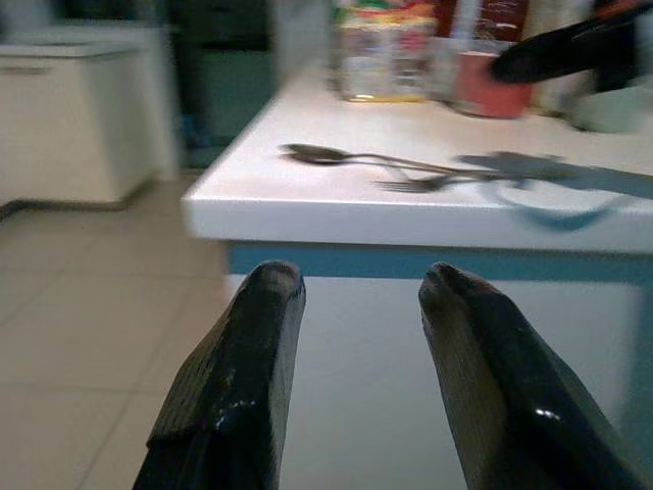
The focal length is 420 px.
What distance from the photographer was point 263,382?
60 millimetres

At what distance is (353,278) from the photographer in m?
0.355

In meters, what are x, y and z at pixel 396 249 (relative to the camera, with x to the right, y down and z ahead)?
(0.053, 0.004, 0.337)

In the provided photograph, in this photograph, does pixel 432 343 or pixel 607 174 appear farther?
pixel 607 174

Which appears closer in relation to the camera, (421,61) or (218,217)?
(218,217)

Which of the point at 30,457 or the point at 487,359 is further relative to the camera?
the point at 30,457

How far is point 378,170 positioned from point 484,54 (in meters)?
0.302

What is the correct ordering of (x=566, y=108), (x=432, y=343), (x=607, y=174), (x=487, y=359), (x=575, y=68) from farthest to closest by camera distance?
(x=566, y=108) → (x=607, y=174) → (x=575, y=68) → (x=432, y=343) → (x=487, y=359)

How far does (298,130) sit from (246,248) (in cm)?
20.9

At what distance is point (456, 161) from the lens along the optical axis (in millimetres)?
392

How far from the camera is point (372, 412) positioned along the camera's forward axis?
0.437m

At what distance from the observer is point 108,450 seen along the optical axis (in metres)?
0.912

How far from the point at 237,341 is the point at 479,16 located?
691 mm

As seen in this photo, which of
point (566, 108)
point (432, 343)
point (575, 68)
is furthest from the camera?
point (566, 108)

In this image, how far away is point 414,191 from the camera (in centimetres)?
32.3

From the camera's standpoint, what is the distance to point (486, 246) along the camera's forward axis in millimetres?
314

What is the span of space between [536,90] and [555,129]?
7.8 centimetres

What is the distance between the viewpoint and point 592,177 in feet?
1.190

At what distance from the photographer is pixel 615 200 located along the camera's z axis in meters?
0.314

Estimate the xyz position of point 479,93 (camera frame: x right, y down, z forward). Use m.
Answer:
(0.201, -0.206, 0.565)

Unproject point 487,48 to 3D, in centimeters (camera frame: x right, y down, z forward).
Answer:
(23.7, -29.8, 63.0)

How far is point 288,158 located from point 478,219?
18.3cm

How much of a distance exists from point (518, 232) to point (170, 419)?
297 millimetres
